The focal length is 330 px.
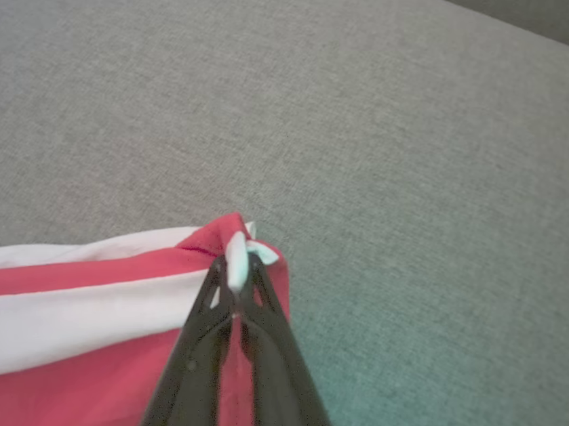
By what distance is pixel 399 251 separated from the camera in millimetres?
149

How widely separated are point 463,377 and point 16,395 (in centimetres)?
19.9

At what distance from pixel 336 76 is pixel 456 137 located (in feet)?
0.217

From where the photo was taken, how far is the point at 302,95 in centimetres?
18.3

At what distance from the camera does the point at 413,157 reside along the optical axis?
165 millimetres

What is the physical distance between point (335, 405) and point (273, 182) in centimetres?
10.0

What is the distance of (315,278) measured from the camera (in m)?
0.147

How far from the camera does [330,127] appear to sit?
0.571ft

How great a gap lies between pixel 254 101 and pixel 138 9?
0.415 ft

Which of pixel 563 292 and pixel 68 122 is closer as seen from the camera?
pixel 563 292

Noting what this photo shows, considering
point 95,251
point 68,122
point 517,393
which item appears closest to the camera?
point 517,393

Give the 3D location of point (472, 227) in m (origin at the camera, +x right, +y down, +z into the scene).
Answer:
(0.077, 0.006, 0.151)

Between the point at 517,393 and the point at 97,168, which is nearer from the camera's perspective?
the point at 517,393

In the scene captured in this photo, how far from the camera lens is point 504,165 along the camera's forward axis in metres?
0.161

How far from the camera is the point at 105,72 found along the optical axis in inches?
8.07

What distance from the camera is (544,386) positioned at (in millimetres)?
128

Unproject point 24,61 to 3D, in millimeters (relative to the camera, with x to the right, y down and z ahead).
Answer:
(-188, -111, 220)

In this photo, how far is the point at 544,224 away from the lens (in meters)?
0.150

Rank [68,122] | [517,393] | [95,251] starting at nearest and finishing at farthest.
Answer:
[517,393]
[95,251]
[68,122]

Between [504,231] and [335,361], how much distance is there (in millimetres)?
87

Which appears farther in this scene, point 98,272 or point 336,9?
point 336,9

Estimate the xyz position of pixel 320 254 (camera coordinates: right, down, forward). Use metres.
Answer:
(0.015, 0.019, 0.150)

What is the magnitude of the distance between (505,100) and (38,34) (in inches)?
11.93
